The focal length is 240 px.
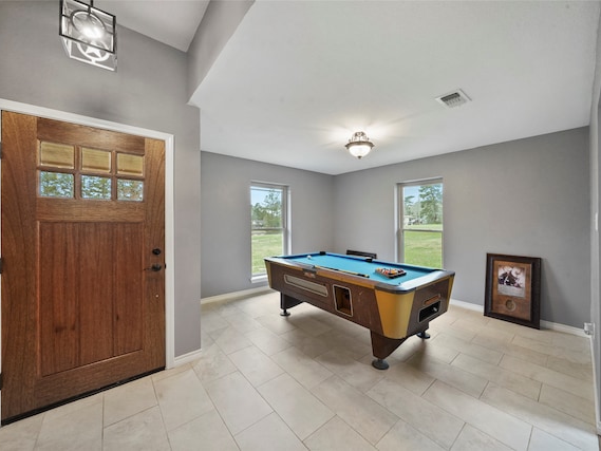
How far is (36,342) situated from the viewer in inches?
70.7

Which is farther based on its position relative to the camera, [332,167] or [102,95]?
[332,167]

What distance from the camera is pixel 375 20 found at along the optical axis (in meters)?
1.35

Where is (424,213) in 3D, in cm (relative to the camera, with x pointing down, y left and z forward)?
(-21, -222, 421)

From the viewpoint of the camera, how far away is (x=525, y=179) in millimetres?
3068

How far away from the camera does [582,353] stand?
2.30 meters

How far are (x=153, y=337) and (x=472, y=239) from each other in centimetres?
422

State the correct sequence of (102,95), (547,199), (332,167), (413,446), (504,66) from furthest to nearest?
(332,167), (547,199), (102,95), (504,66), (413,446)

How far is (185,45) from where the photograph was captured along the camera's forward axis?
231cm

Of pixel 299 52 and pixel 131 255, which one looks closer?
pixel 299 52

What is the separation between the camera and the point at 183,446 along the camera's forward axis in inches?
58.5

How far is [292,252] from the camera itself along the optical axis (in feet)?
16.5

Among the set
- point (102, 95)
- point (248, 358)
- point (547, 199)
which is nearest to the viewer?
point (102, 95)

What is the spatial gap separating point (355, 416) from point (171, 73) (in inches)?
126

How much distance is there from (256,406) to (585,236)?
3.95 m

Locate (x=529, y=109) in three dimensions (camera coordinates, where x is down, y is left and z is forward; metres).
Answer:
(-1.16, -2.29, 2.29)

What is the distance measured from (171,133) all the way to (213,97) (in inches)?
20.2

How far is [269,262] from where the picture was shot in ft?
11.0

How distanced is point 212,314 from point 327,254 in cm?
200

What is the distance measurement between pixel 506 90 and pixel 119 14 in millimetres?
3187

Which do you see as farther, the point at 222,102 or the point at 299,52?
the point at 222,102

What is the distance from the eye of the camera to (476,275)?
3489mm

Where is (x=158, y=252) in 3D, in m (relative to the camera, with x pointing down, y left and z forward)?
(0.25, 1.26, 2.23)
